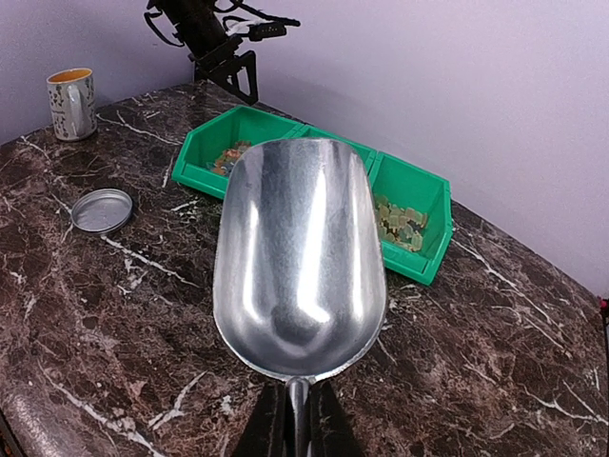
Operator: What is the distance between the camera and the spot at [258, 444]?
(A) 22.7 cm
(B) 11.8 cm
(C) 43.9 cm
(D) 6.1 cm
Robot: (D) 6.1 cm
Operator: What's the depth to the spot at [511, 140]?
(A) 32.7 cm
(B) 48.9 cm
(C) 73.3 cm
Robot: (B) 48.9 cm
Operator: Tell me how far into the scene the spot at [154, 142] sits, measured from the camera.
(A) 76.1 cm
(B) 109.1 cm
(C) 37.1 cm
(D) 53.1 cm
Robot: (D) 53.1 cm
